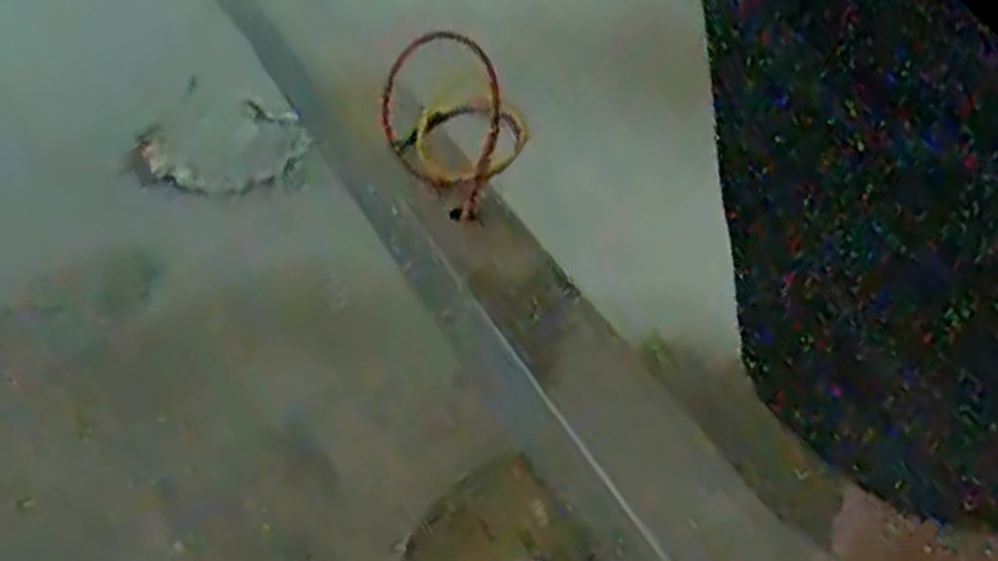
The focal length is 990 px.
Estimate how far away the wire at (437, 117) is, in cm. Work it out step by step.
Edges: (399, 54), (503, 172)
Real span: about 7.5 cm
Apparent span = sqrt((503 - 399)^2 + (172 - 54)^2) = 157 px
Distance from the camera = focal length * real span / apparent span = 990 * 7.5 / 157 = 47.3 cm
